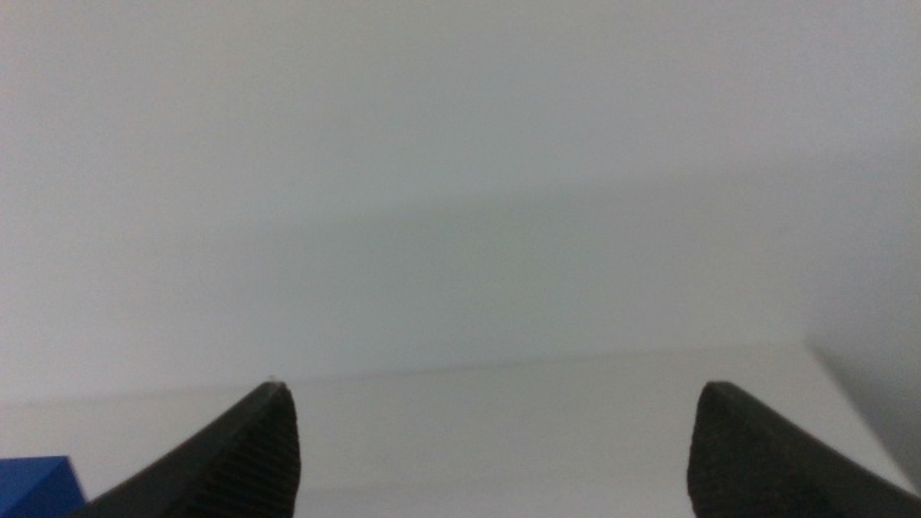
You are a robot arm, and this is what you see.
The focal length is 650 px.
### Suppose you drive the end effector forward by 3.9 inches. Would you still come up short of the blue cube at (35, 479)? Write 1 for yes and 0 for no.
1

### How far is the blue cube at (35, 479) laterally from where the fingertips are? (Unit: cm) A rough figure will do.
Left: 23 centimetres.

